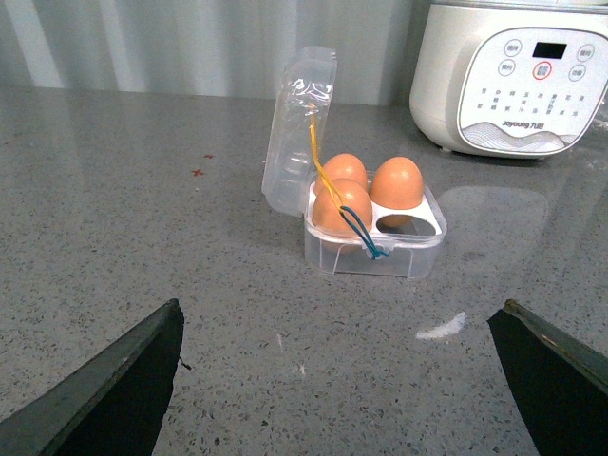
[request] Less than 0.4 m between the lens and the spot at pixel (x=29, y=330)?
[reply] Yes
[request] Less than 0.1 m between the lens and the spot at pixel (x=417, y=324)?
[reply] No
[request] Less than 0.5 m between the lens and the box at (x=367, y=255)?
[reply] Yes
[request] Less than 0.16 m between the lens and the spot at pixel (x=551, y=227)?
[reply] No
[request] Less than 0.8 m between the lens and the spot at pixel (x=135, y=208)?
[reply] Yes
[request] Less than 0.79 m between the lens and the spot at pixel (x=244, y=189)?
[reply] Yes
